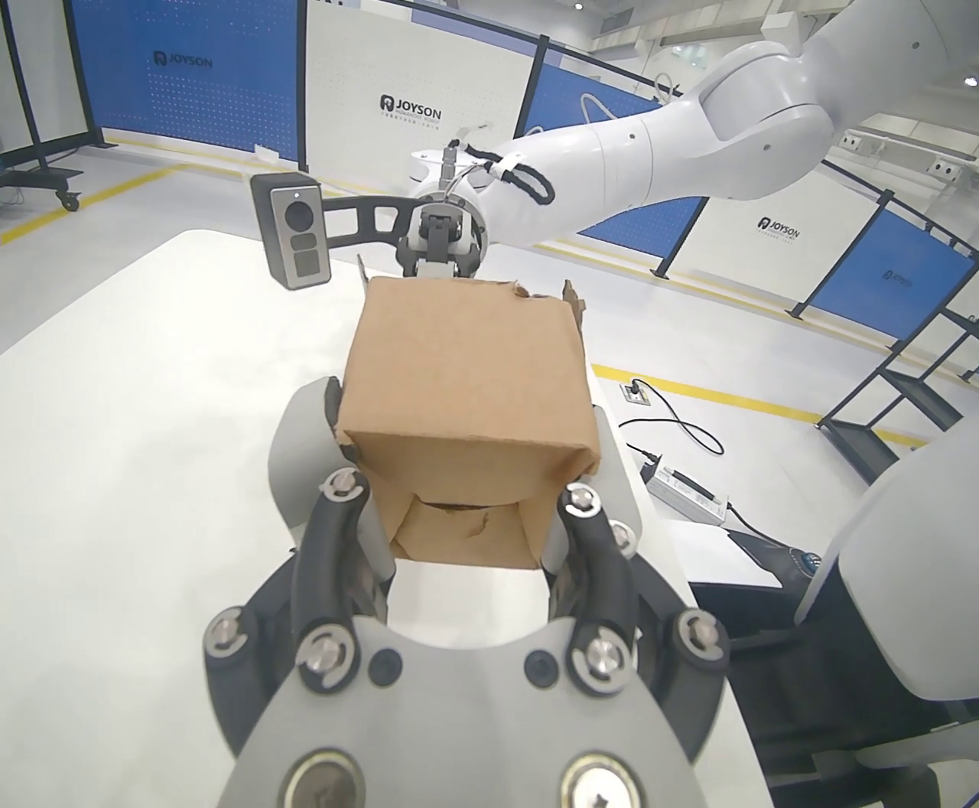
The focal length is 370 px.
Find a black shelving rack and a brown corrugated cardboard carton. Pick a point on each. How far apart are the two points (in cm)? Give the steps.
Black shelving rack: pixel (858, 441), depth ≈ 170.6 cm
Brown corrugated cardboard carton: pixel (467, 416), depth ≈ 9.6 cm
Difference across the image ≈ 196.5 cm
Depth difference = 170.6 − 9.6 = 161.0 cm
Straight-line distance = √(difference across the image² + depth difference²) = √(196.5² + 161.0²) = 254.0 cm
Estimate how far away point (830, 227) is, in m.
2.682
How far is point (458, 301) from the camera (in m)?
0.121
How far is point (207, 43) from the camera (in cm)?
204.2
